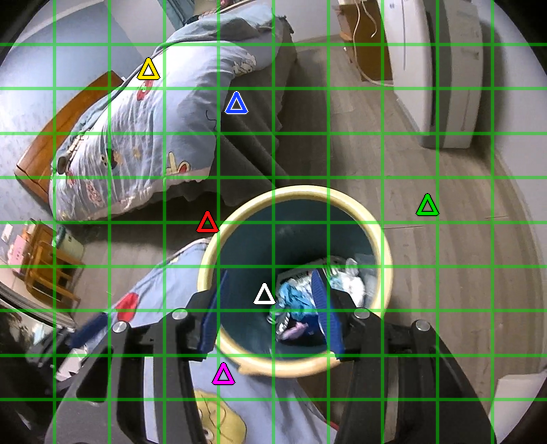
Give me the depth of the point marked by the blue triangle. approximately 41.7 cm
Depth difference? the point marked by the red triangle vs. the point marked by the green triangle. approximately 27.6 cm
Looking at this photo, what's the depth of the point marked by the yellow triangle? approximately 36.3 cm
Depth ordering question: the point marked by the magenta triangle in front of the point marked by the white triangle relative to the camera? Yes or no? yes
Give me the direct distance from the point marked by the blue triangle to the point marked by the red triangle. approximately 44.7 cm
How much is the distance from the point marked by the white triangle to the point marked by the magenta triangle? approximately 20.8 cm
